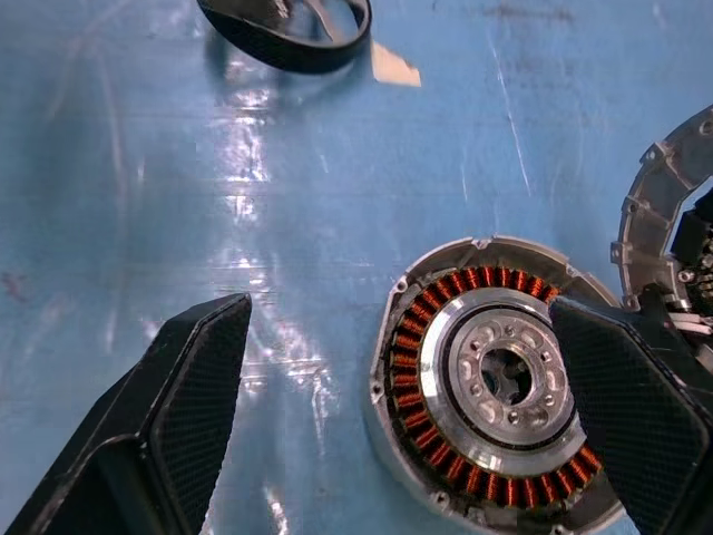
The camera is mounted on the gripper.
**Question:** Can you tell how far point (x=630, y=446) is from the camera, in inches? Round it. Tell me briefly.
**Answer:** The distance from the camera to point (x=630, y=446) is 3 inches.

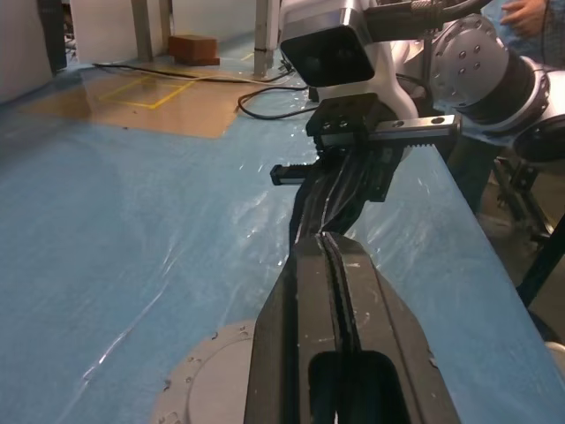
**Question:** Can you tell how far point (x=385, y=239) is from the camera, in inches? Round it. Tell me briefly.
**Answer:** The distance from the camera to point (x=385, y=239) is 14 inches.

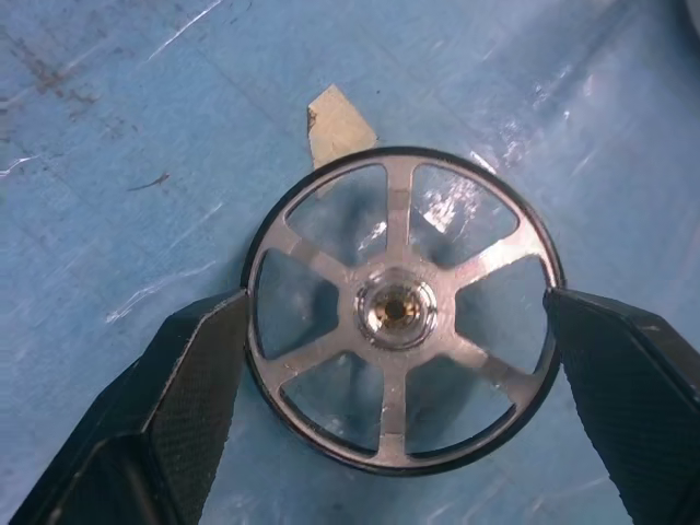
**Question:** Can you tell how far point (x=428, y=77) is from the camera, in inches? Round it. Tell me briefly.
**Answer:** The distance from the camera to point (x=428, y=77) is 6 inches.

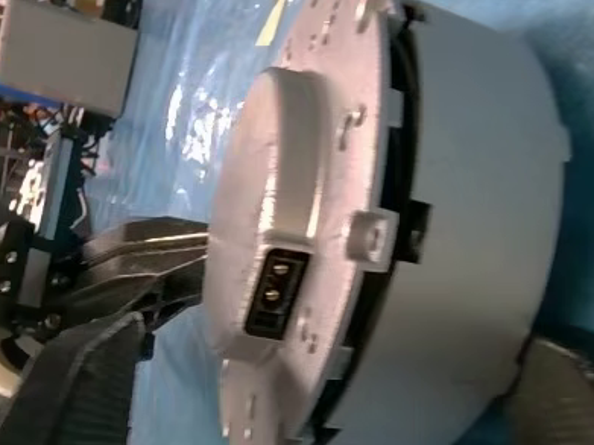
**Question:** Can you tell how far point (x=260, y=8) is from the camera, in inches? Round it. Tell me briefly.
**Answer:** The distance from the camera to point (x=260, y=8) is 12 inches.

